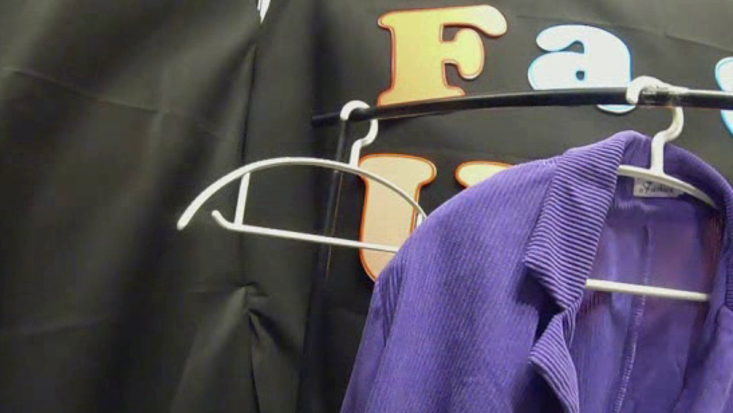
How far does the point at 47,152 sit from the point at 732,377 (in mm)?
822

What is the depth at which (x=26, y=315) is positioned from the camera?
1.400ft

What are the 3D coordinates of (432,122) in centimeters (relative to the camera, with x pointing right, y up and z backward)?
(12.4, 18.6, -80.6)

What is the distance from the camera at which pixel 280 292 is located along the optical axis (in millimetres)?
923

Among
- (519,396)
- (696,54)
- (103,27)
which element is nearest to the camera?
(519,396)

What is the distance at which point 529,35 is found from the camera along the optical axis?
781mm

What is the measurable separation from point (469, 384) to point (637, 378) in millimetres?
167

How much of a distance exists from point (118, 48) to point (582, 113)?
0.83 meters

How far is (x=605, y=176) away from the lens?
0.811 feet

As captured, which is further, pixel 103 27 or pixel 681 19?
pixel 681 19

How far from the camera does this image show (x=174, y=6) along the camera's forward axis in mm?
721

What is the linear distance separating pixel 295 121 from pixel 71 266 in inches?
22.77

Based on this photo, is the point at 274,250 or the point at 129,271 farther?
the point at 274,250

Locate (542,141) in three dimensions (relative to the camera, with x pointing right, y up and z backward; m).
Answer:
(0.317, 0.144, -0.732)

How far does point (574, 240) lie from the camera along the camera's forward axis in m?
0.24

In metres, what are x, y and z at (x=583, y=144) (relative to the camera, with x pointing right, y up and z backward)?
(0.390, 0.141, -0.703)

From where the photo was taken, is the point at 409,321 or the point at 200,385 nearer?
the point at 409,321

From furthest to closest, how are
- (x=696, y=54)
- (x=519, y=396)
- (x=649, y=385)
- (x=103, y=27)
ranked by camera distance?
(x=696, y=54)
(x=103, y=27)
(x=649, y=385)
(x=519, y=396)

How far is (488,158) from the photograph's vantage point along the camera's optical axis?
0.76 m

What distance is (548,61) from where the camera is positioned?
757 mm

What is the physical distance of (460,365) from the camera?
0.23m

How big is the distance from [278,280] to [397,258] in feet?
2.33

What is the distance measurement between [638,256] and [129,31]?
81.5 cm
